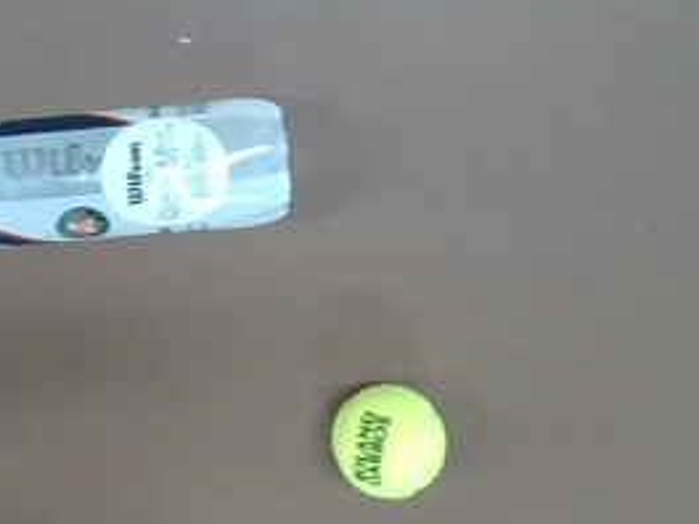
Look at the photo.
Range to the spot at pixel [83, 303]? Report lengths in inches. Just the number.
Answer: 25.1
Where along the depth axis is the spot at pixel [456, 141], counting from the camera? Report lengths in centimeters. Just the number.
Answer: 64.8
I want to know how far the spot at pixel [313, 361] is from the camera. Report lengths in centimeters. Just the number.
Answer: 66.9
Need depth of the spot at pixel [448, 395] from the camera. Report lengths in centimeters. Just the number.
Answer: 68.8
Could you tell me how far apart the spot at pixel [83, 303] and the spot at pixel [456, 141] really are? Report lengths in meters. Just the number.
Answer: 0.255
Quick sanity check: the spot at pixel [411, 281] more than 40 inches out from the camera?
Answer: no
